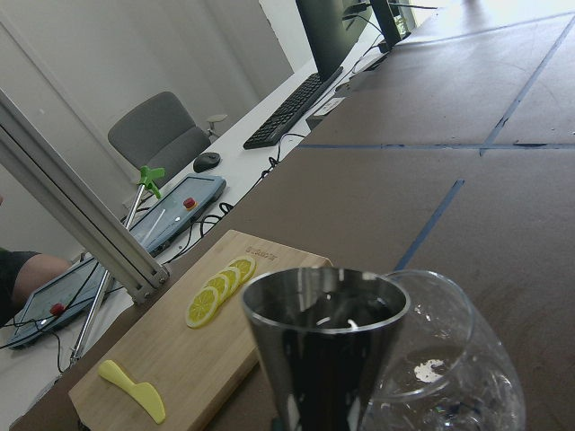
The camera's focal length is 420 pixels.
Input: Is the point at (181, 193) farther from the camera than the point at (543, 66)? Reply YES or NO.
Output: YES
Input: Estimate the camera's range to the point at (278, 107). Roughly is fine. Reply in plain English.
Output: Estimated at 57 inches.
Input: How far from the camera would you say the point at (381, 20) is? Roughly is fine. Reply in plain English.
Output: Estimated at 45 inches.
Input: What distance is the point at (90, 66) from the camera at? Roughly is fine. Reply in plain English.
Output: Around 95 inches.
